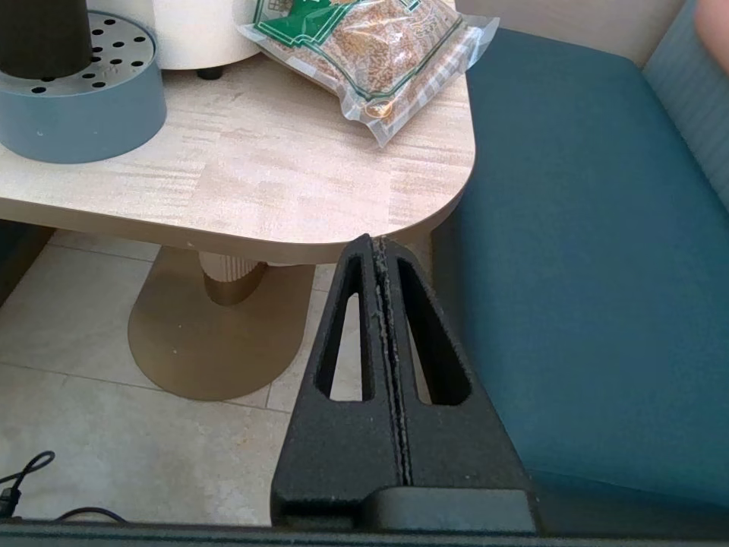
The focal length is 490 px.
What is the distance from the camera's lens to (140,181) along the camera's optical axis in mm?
315

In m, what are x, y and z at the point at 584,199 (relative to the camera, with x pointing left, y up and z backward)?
(-0.379, 0.128, -0.877)

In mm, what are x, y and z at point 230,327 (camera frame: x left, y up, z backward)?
(294, -118, -1050)

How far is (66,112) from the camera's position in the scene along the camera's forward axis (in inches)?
11.42

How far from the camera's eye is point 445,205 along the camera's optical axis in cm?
35.1

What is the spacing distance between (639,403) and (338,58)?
1.818 feet

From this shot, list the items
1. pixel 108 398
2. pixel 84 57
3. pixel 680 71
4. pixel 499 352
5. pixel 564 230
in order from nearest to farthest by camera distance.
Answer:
pixel 84 57 → pixel 499 352 → pixel 564 230 → pixel 108 398 → pixel 680 71

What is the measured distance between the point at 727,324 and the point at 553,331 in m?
0.281

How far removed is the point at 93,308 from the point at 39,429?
276 millimetres

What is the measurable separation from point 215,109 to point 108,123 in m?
0.092

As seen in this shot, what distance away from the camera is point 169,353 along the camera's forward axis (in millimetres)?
995

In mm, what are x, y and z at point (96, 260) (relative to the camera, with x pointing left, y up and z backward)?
(637, 30, -1119)

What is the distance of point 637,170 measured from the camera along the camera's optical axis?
95.9 cm

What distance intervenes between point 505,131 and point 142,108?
31.36 inches

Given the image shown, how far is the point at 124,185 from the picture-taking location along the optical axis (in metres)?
0.311

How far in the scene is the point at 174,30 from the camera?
360mm

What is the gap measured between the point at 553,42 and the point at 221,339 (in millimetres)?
1092

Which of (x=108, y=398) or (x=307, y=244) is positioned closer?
(x=307, y=244)

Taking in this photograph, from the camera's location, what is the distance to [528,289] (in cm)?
72.5

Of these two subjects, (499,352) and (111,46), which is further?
(499,352)

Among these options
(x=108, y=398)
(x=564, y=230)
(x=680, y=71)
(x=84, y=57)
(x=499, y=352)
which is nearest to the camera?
(x=84, y=57)

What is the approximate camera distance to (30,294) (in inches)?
40.85
